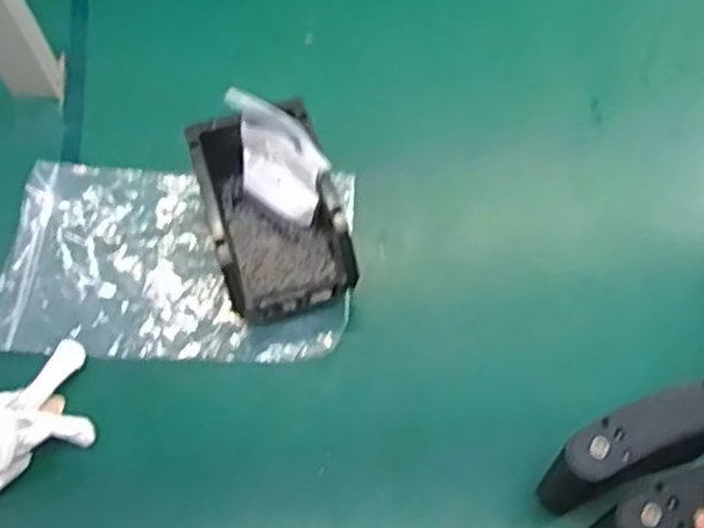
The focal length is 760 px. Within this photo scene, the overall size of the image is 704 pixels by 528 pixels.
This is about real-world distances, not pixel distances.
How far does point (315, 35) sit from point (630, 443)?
0.508 m

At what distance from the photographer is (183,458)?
1.888 feet

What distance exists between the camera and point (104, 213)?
665 mm

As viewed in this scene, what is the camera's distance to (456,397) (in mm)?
578

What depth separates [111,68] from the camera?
30.42 inches

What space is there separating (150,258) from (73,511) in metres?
0.210

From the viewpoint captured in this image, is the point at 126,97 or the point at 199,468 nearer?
the point at 199,468

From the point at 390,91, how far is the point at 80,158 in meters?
0.302

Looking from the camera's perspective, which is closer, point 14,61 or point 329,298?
point 329,298

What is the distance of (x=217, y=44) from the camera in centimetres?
77.1

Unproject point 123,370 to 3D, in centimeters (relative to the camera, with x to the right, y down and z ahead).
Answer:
(-18.0, 8.4, 59.9)

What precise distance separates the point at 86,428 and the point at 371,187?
312 mm

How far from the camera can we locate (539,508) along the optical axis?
537mm

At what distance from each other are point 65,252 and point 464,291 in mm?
336

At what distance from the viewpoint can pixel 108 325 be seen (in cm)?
61.6

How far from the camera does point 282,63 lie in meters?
0.759

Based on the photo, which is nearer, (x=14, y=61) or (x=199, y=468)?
(x=199, y=468)

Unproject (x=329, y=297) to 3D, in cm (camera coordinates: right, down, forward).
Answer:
(-1.8, 2.6, 60.6)

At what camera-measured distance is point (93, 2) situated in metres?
0.813

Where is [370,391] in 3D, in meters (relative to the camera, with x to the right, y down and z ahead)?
(0.014, 0.097, 0.582)

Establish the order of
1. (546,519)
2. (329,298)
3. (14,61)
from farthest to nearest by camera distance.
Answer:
(14,61) > (329,298) > (546,519)

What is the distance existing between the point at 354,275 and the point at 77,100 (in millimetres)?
354

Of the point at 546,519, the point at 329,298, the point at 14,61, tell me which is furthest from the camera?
the point at 14,61
